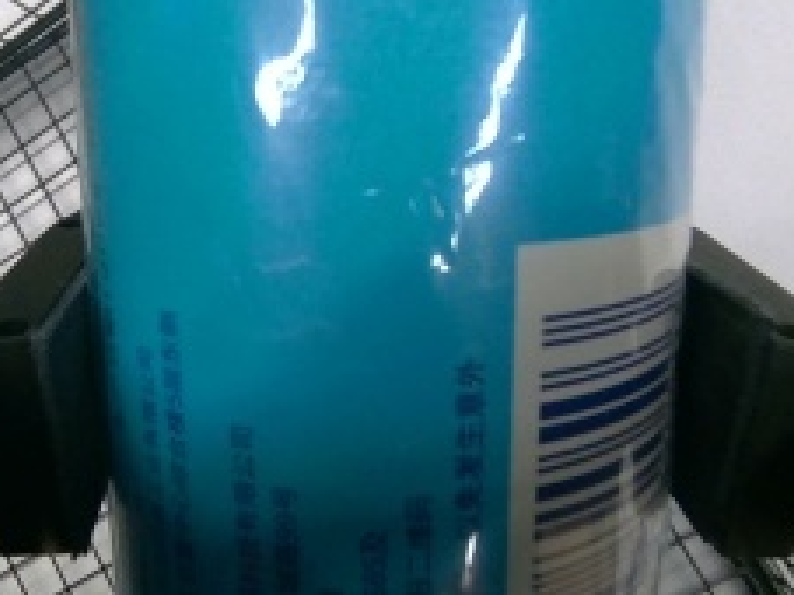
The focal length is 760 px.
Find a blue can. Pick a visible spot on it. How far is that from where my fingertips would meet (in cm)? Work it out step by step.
Where the fingertips would meet: at (386, 290), depth ≈ 11.2 cm
Blue can: at (386, 33), depth ≈ 6.2 cm
Ahead = object depth − fingertip depth = 6.2 − 11.2 = -5.0 cm
Right of the fingertips ≈ -0.4 cm
Down from the fingertips ≈ -2.2 cm
Distance = √(ahead² + right² + down²) = √((-5.0)² + (-0.4)² + (-2.2)²) = 5.5 cm
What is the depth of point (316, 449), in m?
0.068
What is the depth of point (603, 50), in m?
0.066
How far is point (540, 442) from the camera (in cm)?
7.0
